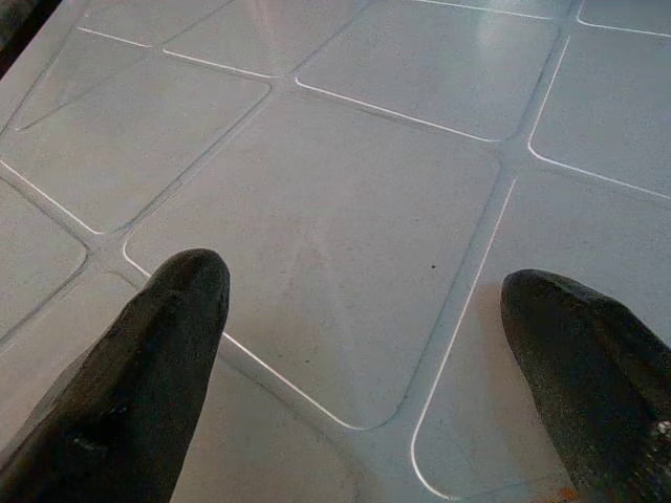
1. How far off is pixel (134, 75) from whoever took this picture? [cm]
Its depth is about 22.2 cm.
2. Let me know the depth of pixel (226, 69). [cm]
Pixel (226, 69) sits about 21.0 cm away.
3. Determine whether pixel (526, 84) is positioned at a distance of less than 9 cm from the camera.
No
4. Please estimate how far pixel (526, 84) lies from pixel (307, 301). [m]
It's about 0.125 m.
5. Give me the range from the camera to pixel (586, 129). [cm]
14.3 cm from the camera.
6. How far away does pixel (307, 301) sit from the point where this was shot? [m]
Looks like 0.115 m.
